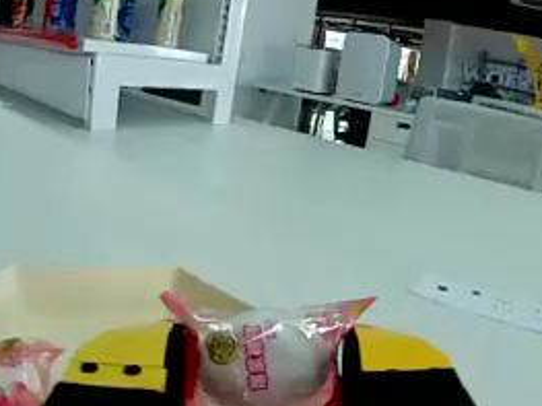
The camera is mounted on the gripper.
At what distance from the camera does pixel x=225, y=48 appear?
951 mm
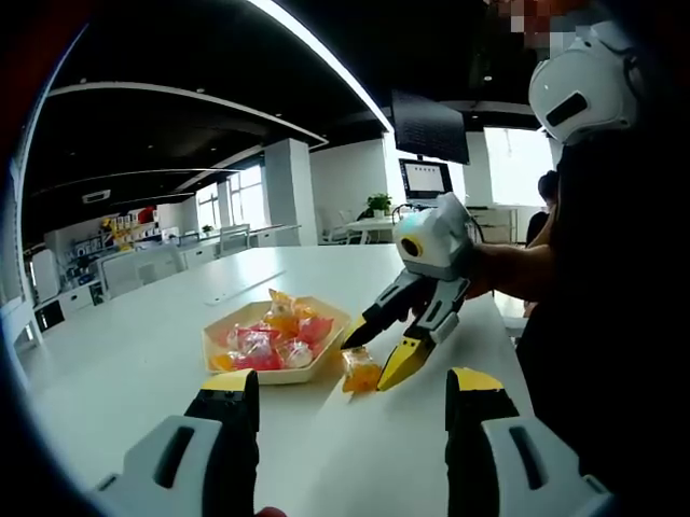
At what distance from the camera does pixel x=477, y=100 appear?
2439 mm
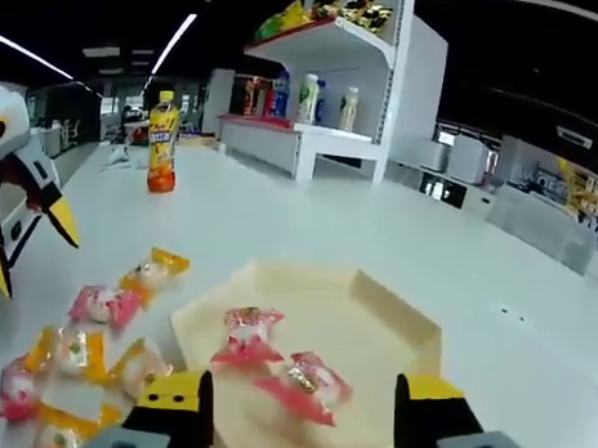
At what distance from the camera does pixel x=250, y=86 appear?
1174 mm
